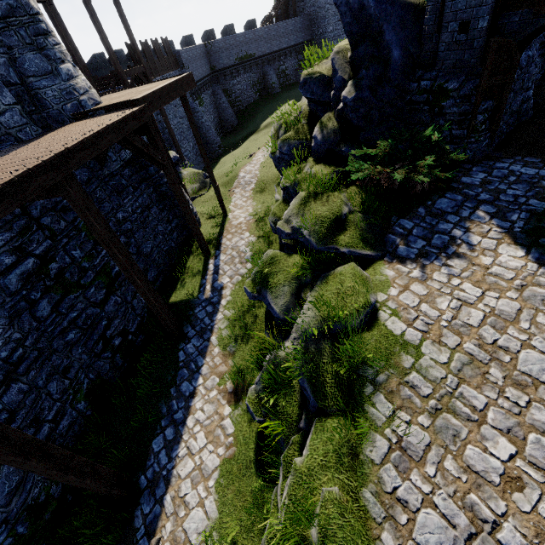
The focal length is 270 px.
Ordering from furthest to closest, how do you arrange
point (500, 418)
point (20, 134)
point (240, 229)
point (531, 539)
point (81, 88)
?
point (240, 229)
point (81, 88)
point (20, 134)
point (500, 418)
point (531, 539)

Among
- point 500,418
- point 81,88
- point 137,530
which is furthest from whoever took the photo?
point 81,88

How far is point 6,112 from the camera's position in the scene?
6.88 meters

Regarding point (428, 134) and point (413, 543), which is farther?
point (428, 134)

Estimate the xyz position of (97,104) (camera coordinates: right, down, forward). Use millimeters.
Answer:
(-5855, -5627, 9117)

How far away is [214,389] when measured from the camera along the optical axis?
730 centimetres

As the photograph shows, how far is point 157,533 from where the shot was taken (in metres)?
5.33

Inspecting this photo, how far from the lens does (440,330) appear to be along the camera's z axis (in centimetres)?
478

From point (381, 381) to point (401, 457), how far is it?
104cm

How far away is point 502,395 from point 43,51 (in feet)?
44.8

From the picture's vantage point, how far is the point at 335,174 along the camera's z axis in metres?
7.61

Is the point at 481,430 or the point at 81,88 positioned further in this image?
the point at 81,88

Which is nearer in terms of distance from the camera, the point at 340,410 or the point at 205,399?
the point at 340,410

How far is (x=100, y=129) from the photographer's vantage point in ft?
20.3

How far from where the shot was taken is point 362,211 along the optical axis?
7.20m

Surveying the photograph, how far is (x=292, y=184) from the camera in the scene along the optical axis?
9148 mm

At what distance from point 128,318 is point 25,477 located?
4.29m

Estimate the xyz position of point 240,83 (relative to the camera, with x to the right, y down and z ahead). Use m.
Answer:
(-4.00, -23.75, 34.16)

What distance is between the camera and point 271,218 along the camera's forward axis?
31.4ft

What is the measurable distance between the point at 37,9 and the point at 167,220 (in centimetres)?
701

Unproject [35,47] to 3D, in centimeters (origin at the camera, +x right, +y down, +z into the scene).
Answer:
(-677, -643, 778)

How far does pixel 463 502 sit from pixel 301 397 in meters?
2.62

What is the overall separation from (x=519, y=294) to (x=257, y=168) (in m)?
15.3
